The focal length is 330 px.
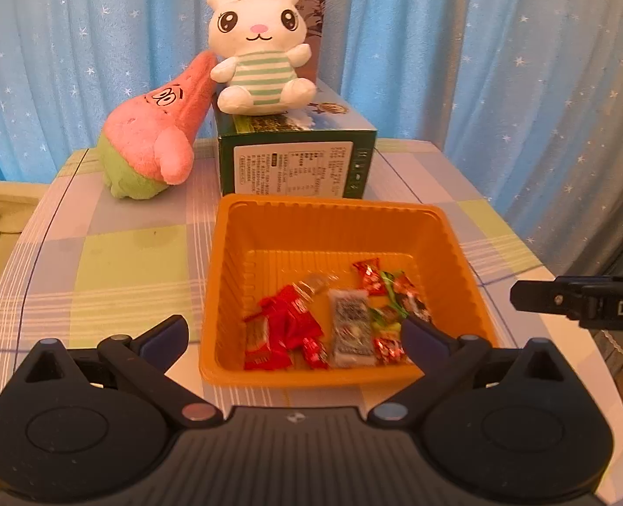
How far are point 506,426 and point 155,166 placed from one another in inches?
17.24

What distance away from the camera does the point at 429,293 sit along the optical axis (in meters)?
0.376

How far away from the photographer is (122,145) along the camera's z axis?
370 mm

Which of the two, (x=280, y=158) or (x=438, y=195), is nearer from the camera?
(x=280, y=158)

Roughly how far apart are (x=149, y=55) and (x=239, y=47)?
42.7 cm

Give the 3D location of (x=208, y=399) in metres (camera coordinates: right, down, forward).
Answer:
(-0.093, 0.136, 0.269)

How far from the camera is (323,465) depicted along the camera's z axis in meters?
0.047

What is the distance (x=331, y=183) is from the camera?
1.434ft

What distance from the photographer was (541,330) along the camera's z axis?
0.363 metres

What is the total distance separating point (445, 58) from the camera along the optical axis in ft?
1.808

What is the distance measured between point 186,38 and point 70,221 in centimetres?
47.0

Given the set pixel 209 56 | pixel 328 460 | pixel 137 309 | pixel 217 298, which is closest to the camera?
pixel 328 460

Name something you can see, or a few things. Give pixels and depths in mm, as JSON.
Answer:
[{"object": "grey-white sachet", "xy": [350, 327], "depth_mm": 317}, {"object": "white rabbit plush", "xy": [261, 59], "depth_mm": 327}, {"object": "pink star plush", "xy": [155, 136], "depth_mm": 379}]

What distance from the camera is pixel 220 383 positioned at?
0.727 ft

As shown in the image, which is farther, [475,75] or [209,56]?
[475,75]

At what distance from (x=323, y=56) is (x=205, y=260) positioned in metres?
0.444

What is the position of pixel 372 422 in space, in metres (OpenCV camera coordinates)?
(0.013, 0.035, 0.060)

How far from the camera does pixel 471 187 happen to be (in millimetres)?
583
